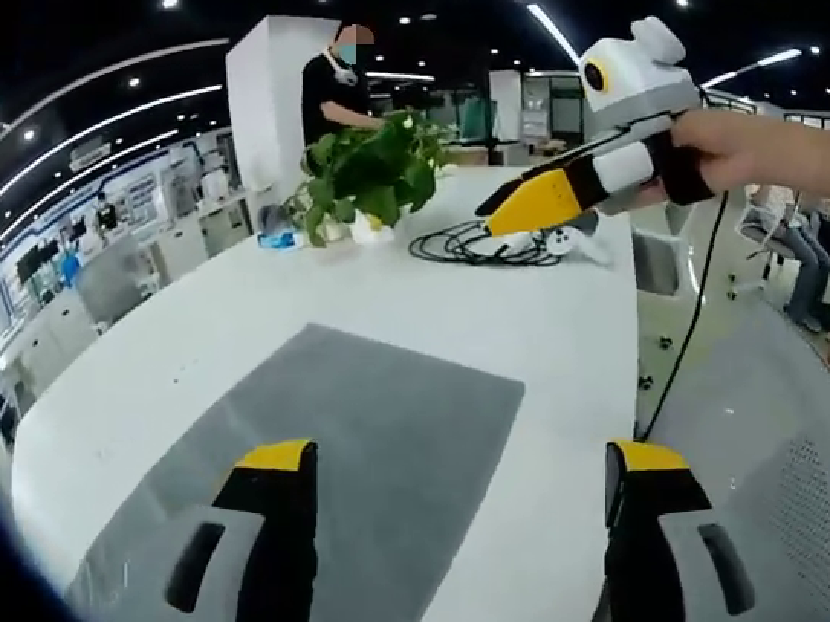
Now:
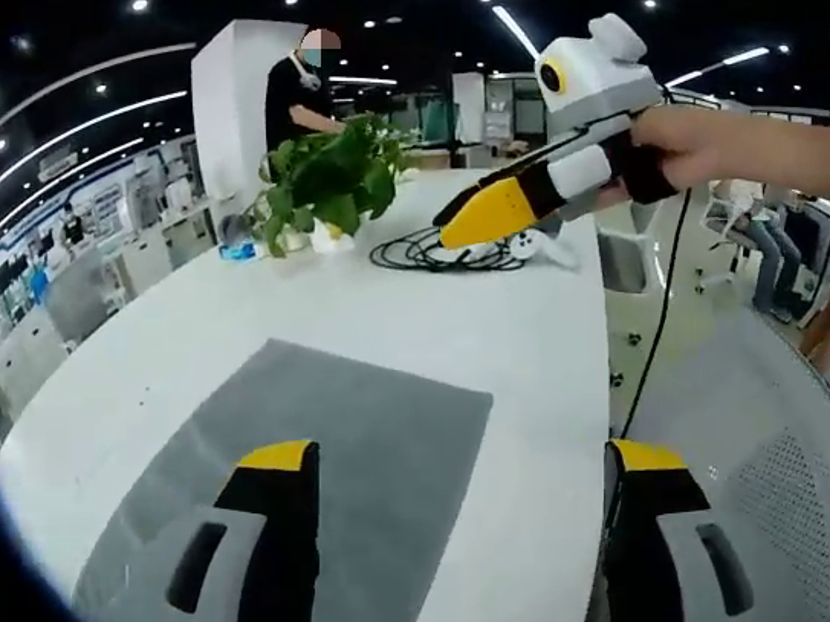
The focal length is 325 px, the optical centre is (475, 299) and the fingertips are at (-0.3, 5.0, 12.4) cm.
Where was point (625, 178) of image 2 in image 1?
[664, 177]
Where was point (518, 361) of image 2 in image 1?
[551, 355]
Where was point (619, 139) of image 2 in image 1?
[660, 139]
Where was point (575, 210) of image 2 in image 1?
[614, 206]
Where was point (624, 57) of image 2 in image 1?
[664, 59]
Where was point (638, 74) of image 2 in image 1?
[677, 76]
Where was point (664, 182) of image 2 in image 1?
[701, 184]
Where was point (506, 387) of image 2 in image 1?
[539, 379]
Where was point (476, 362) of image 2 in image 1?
[510, 354]
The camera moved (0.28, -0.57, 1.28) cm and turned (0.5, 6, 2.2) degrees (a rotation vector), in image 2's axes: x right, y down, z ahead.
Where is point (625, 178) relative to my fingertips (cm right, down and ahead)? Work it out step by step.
Same point in image 1: (664, 177)
Lens distortion: too large to triangulate
Depth by eye ≈ 20.6 cm
Right of the camera ≈ 10.9 cm
Down from the camera ≈ -8.9 cm
From the fingertips = (right, down, depth) - fingertips = (10.9, -8.9, 20.6) - (-0.3, 5.0, 12.4) = (11.2, -13.9, 8.2) cm
Is that point where the fingertips would close? no
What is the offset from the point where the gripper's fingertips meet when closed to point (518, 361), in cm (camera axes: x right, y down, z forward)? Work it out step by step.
Same point in image 1: (551, 355)
Lens distortion: small
With the camera's turn undone = (551, 355) rotated by (-0.5, -6, -2.2) degrees = (518, 355)
Parallax in y = 355 - 361 = -6 px, too small to triangulate
Depth by eye ≈ 37.3 cm
Right of the camera = (x - centre x) * depth / focal length = (518 - 475) * 37.3 / 325 = 4.9 cm
Down from the camera = (y - centre y) * depth / focal length = (361 - 299) * 37.3 / 325 = 7.1 cm
From the fingertips = (right, down, depth) - fingertips = (4.9, 7.1, 37.3) - (-0.3, 5.0, 12.4) = (5.2, 2.1, 24.9) cm
Is that point where the fingertips would close? no
